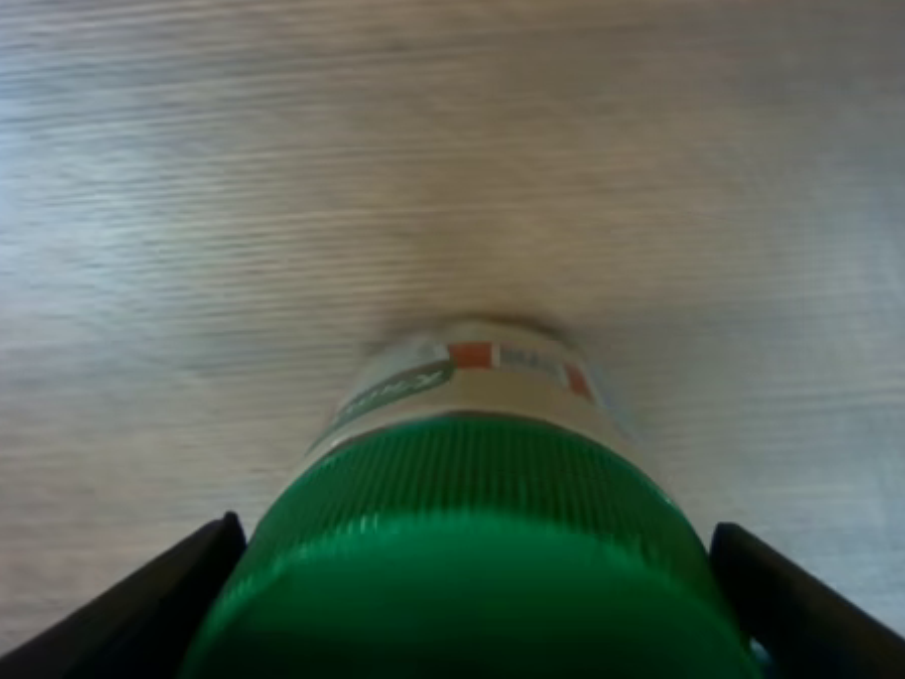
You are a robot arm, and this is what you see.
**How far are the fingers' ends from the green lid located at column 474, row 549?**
29 mm

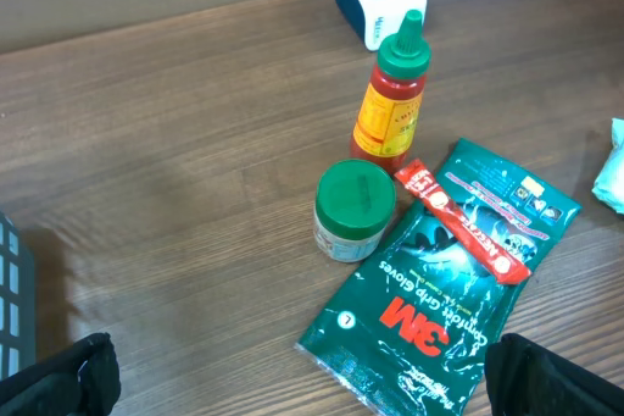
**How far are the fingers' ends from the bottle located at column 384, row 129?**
293 mm

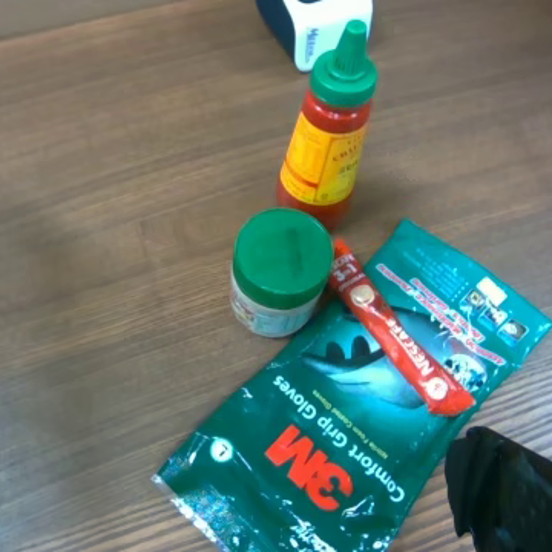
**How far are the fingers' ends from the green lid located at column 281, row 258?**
237 mm

